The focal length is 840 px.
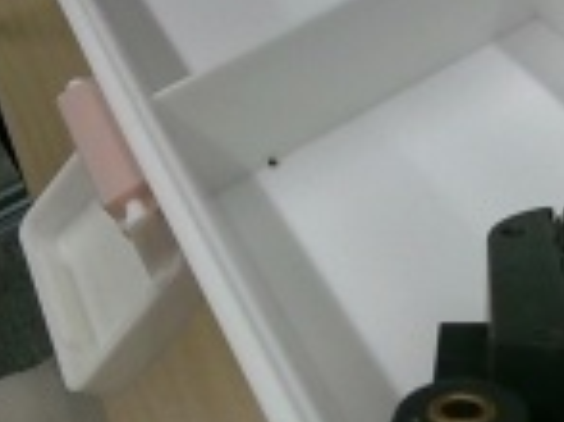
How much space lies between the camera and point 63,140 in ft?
1.216

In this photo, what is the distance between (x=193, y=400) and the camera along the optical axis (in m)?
0.261

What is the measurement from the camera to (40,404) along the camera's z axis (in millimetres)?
380

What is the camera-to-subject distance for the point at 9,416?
381mm

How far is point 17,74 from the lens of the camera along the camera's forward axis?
41.6 centimetres

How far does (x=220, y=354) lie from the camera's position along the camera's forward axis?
26.9 centimetres

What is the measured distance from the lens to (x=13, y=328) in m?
1.230
